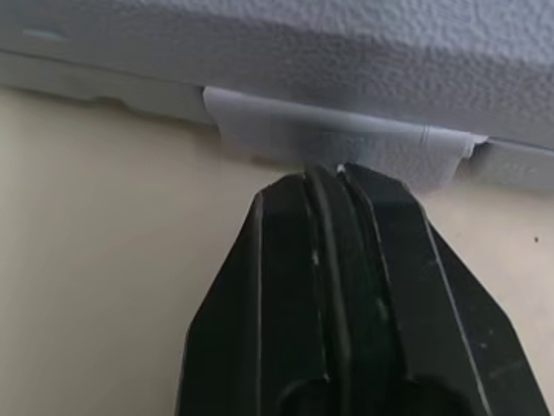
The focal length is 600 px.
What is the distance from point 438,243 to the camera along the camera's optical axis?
0.072 meters

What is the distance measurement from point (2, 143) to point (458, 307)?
9.1 centimetres

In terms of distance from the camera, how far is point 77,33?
0.262 ft

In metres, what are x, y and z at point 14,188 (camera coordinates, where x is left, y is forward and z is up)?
(0.049, 0.112, 0.004)

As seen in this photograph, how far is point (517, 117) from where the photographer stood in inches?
2.85

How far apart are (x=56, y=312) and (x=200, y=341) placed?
0.163ft

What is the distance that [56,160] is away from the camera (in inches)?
4.42

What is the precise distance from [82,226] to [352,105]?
56mm

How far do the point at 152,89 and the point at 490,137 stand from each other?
0.050 metres

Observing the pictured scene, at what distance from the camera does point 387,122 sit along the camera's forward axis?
0.080 metres

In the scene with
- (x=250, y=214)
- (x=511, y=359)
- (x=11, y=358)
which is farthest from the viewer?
(x=11, y=358)

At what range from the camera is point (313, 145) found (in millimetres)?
90

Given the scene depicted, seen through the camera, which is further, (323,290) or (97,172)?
(97,172)

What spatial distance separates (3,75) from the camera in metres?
0.105

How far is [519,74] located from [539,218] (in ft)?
0.132

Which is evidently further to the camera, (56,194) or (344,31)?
(56,194)

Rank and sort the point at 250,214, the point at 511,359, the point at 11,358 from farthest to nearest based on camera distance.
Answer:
the point at 11,358
the point at 250,214
the point at 511,359

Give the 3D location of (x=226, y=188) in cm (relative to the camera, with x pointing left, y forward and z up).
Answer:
(0.9, 10.6, 0.4)

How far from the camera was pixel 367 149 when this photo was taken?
0.284 ft

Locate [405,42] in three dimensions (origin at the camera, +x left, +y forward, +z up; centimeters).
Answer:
(-1.4, 6.5, 1.8)

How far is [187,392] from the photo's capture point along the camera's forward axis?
59mm

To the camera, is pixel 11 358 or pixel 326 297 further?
pixel 11 358
